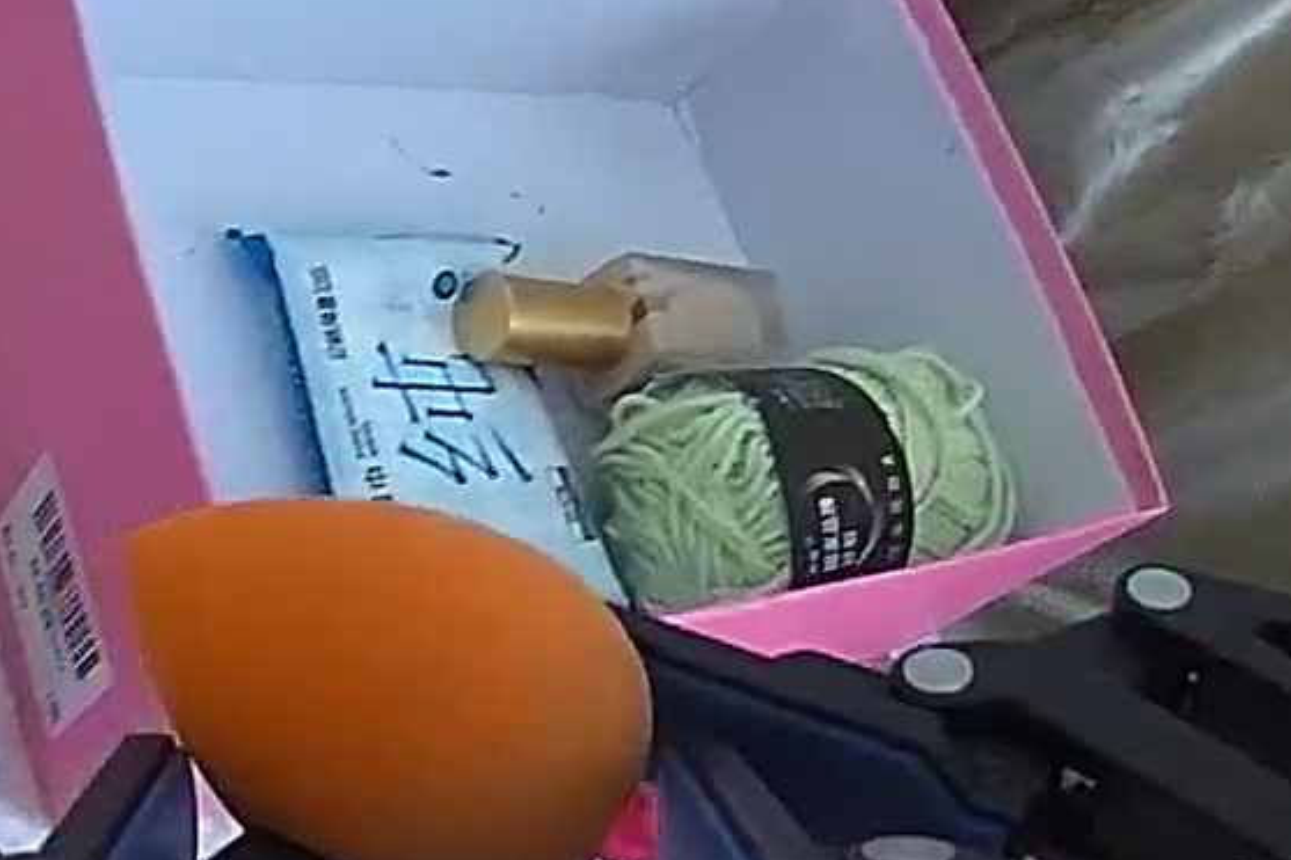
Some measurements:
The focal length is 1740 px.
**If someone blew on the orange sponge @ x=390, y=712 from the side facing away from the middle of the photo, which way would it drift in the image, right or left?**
right

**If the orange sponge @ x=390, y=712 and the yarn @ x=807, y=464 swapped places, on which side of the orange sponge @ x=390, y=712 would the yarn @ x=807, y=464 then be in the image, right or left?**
left

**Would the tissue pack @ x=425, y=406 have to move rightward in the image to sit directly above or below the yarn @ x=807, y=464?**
yes

